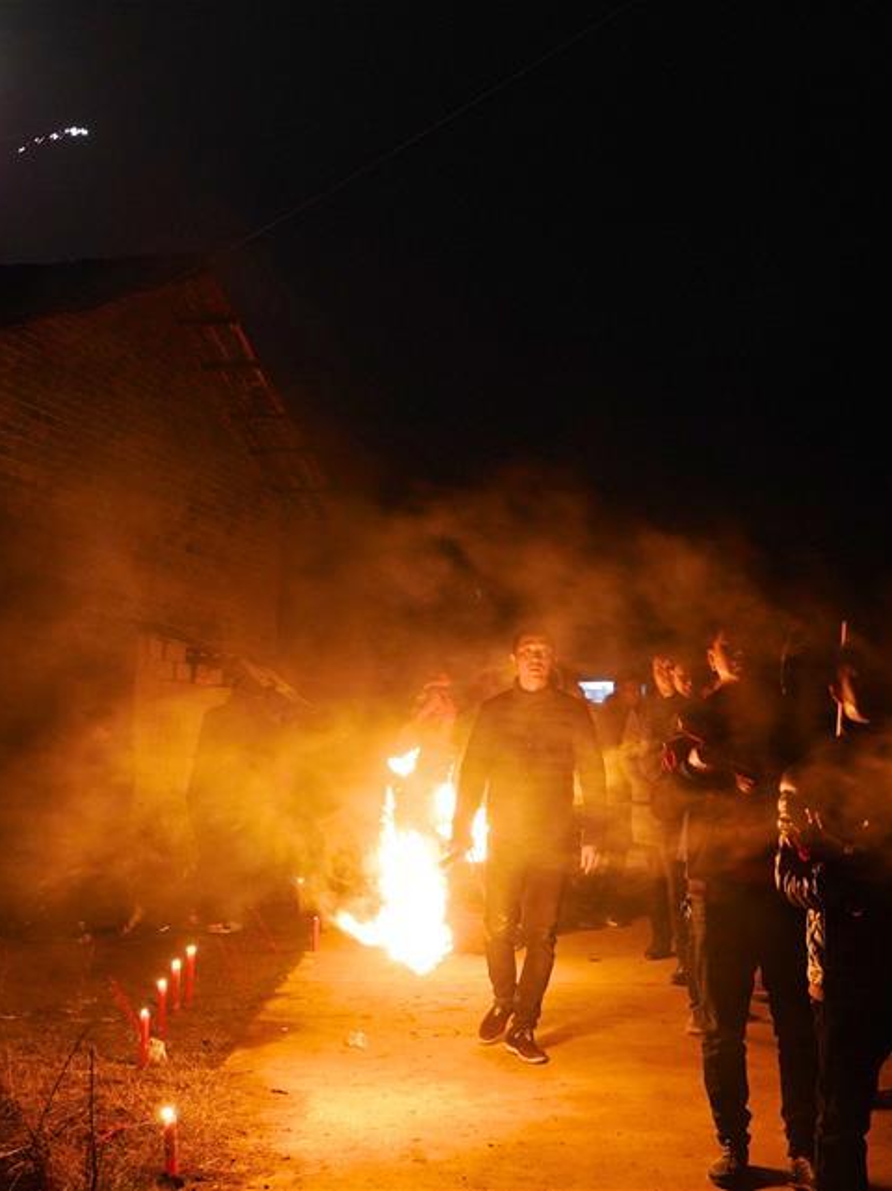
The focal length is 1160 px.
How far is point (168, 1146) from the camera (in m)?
4.53
